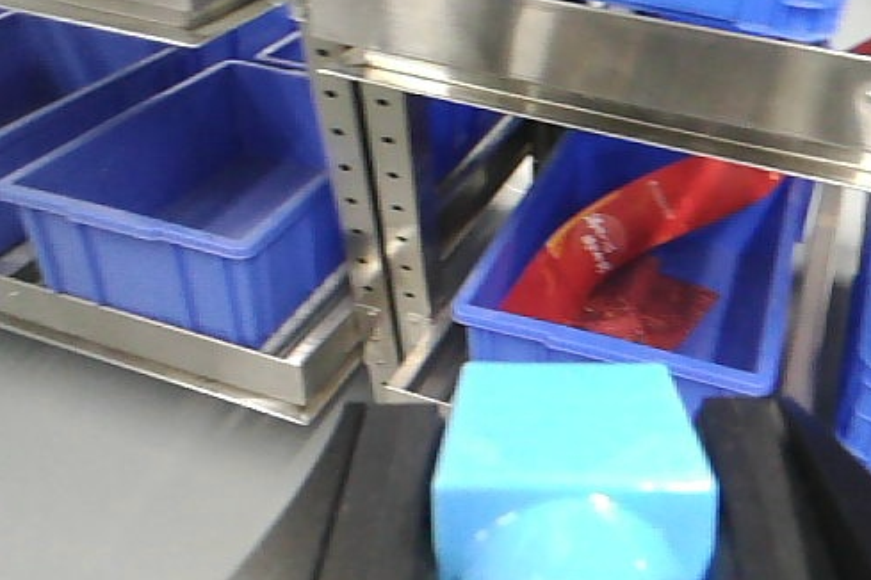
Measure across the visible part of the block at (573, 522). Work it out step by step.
Actual size ~ 3.0 cm
Edges: (431, 522), (718, 522)
Apparent size = 718 - 431 = 287 px
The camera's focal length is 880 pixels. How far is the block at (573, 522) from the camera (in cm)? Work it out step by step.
Distance = focal length * actual size / apparent size = 880 * 3.0 / 287 = 9.2 cm
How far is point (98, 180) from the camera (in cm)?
122.1
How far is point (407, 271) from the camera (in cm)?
106.7
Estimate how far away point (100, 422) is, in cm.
117.3
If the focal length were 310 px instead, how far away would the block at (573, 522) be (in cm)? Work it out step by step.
Distance = focal length * actual size / apparent size = 310 * 3.0 / 287 = 3.2 cm
